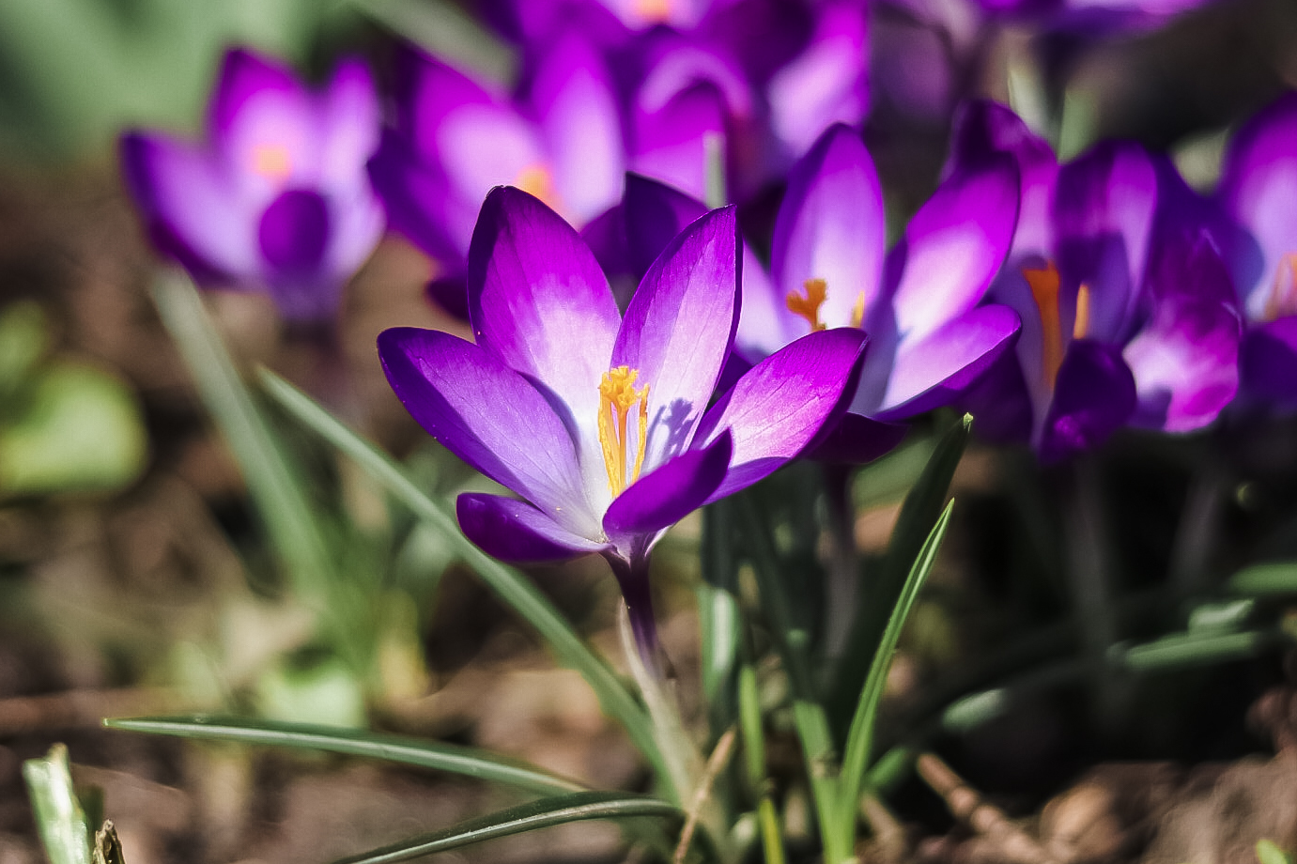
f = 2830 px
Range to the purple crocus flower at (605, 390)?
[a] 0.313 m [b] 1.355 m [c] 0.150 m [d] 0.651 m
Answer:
a
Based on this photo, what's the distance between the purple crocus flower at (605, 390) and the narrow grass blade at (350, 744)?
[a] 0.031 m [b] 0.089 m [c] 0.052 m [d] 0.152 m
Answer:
c
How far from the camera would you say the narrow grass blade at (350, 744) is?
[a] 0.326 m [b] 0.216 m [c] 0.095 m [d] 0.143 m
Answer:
a
